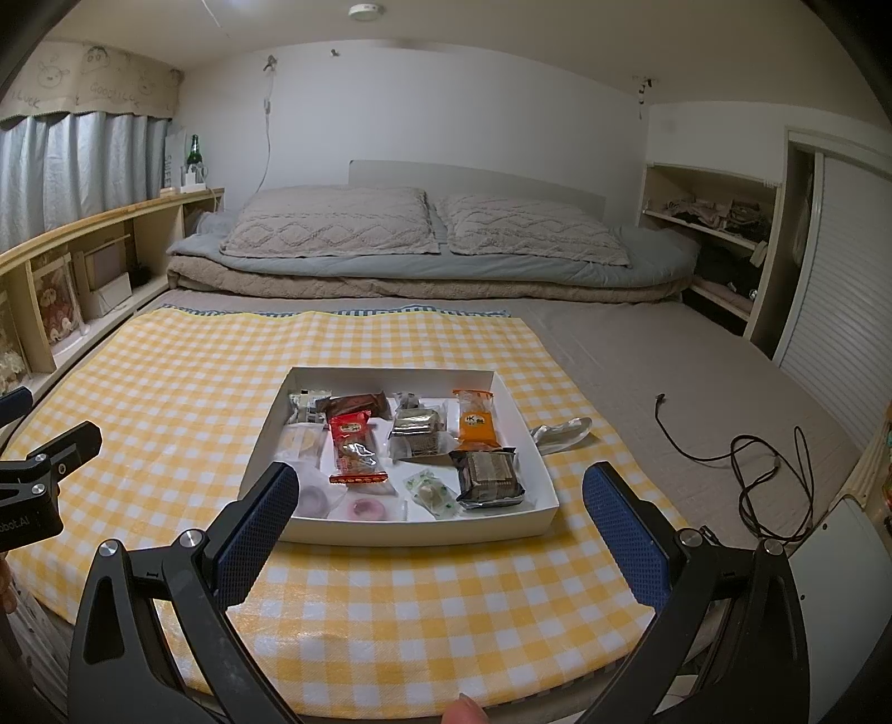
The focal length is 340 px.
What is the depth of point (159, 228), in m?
0.834
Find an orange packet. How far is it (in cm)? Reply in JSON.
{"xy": [475, 403], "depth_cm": 46.7}
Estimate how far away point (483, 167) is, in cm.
123.0
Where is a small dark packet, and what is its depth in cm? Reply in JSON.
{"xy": [488, 478], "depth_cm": 33.7}
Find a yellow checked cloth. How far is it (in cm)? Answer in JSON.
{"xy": [354, 632], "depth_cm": 20.3}
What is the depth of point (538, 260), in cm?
99.8
